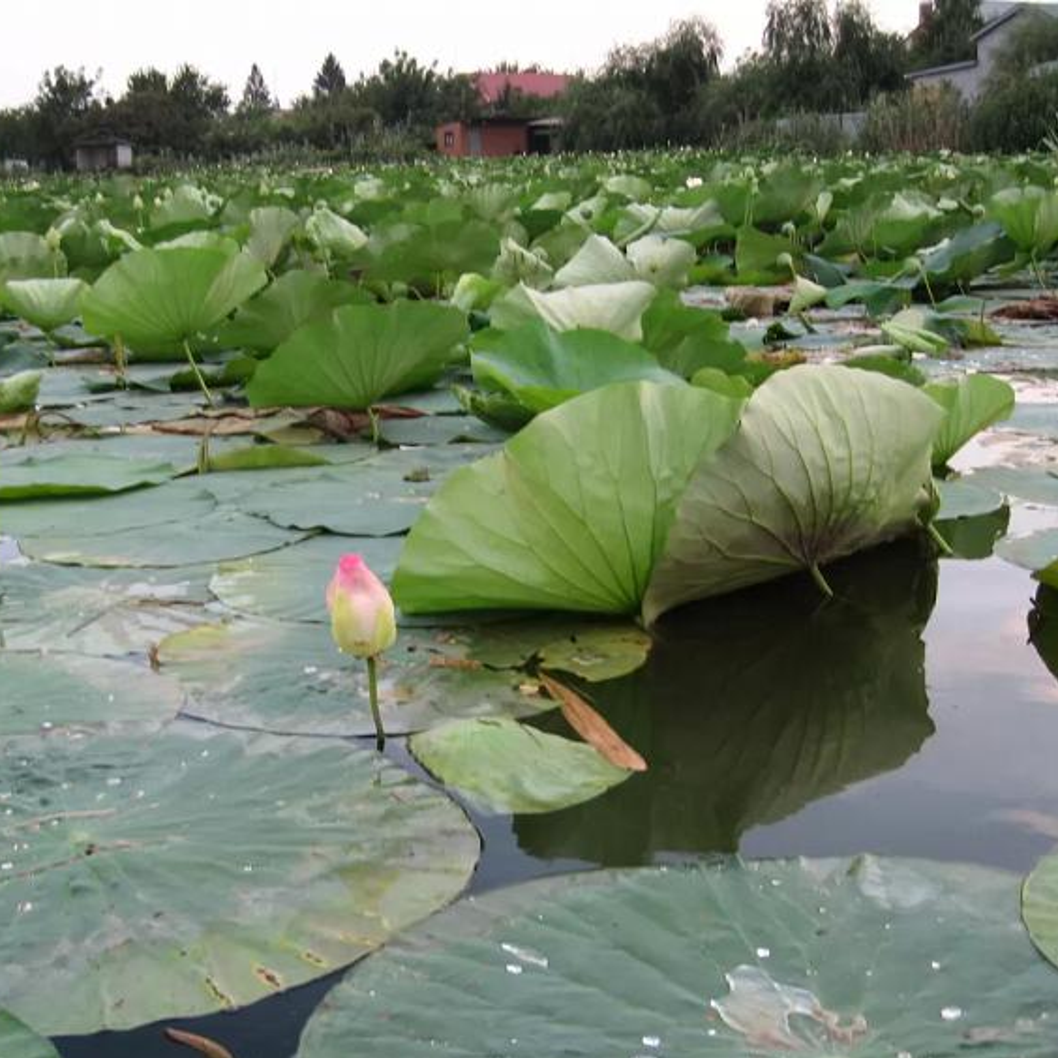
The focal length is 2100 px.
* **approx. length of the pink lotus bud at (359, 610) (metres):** 0.08
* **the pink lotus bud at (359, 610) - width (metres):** 0.05
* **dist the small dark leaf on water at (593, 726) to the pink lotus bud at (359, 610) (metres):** 0.24
